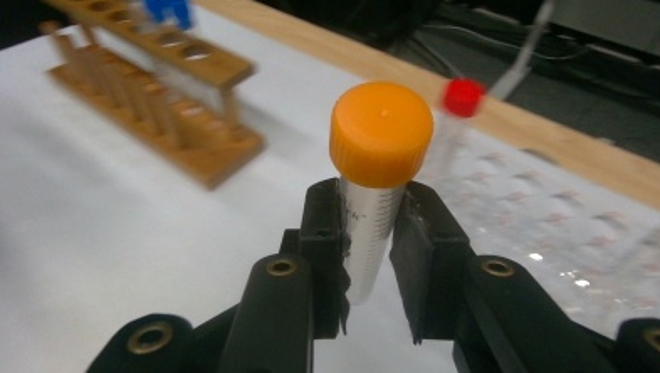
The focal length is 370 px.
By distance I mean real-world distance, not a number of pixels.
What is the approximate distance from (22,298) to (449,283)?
27.8cm

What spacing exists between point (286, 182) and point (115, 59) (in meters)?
0.247

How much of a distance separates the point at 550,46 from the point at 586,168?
167.6 centimetres

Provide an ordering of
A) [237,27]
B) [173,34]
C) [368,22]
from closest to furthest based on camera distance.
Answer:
[173,34], [237,27], [368,22]

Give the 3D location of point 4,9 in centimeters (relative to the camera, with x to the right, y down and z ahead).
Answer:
(-44.3, -24.1, 50.1)

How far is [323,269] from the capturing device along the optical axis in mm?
77

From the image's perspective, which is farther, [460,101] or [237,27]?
[237,27]

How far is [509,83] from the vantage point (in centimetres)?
148.4

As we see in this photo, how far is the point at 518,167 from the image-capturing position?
0.231 meters

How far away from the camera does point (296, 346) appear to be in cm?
5.2

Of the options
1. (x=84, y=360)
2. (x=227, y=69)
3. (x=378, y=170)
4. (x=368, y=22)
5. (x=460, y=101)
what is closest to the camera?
(x=378, y=170)

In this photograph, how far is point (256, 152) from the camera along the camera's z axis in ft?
1.055

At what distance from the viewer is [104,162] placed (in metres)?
0.315

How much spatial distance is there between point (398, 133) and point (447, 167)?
0.163 meters

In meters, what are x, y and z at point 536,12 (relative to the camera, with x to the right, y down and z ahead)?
(1.033, -0.870, 1.816)

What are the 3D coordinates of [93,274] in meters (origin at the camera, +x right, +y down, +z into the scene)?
(-0.160, 0.060, 0.246)

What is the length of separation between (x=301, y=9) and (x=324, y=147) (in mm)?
1362

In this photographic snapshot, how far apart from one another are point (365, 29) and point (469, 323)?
167.9 cm

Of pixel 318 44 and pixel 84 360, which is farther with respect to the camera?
pixel 318 44

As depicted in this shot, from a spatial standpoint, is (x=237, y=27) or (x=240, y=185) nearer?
(x=240, y=185)

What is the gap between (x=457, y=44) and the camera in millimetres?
1746

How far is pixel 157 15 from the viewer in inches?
10.36

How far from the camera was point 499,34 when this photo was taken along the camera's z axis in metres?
1.795
